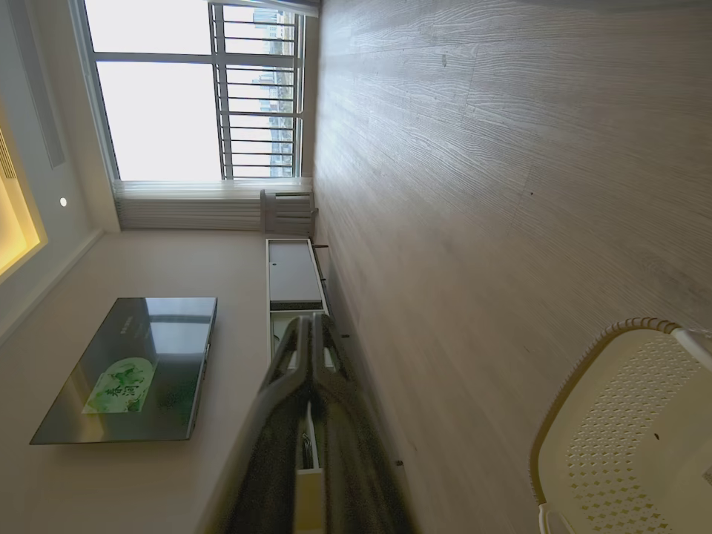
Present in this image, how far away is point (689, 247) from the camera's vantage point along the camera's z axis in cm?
46.5

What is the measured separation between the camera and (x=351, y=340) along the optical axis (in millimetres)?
2263

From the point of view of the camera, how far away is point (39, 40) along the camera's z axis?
291.6 centimetres

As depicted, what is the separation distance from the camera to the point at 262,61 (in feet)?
11.545

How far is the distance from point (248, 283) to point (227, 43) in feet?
7.933

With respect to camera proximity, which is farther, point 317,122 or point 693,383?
point 317,122

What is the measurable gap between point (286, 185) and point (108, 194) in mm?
1934

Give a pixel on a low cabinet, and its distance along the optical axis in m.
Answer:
[291,275], 2.328 m

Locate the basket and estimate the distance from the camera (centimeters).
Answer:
[651,415], 42.6 centimeters

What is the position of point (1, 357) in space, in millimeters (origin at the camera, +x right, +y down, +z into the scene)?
(-2274, 590, 2048)

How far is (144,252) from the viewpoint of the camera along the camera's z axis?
10.828 feet

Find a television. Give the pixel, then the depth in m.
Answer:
(131,370), 1.943 m

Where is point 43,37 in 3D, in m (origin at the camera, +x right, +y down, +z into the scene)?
(-2.822, -2.097, 2.898)

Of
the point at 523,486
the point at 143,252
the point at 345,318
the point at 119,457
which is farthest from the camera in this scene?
the point at 143,252

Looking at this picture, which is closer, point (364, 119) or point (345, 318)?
point (364, 119)

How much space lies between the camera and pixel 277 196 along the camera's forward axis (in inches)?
137.72

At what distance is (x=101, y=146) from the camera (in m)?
3.405

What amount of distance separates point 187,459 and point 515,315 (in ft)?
5.364

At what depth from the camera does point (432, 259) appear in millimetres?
1151

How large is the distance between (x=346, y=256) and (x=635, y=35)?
1904mm
